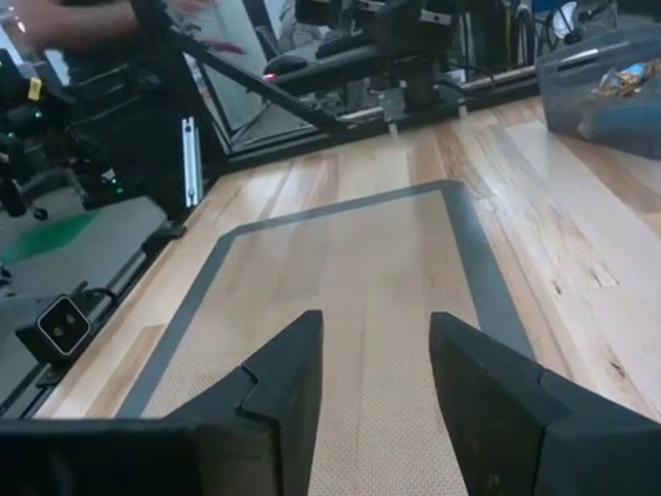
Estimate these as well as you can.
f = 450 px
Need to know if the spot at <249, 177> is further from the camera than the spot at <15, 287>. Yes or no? No
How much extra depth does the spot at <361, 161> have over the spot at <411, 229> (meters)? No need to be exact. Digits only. 0.21
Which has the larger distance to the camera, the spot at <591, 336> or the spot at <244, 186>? spot at <244, 186>
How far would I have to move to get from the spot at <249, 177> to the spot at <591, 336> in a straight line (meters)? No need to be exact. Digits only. 0.57
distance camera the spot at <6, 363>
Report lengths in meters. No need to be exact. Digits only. 2.17
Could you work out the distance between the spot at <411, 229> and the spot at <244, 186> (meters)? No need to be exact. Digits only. 0.34
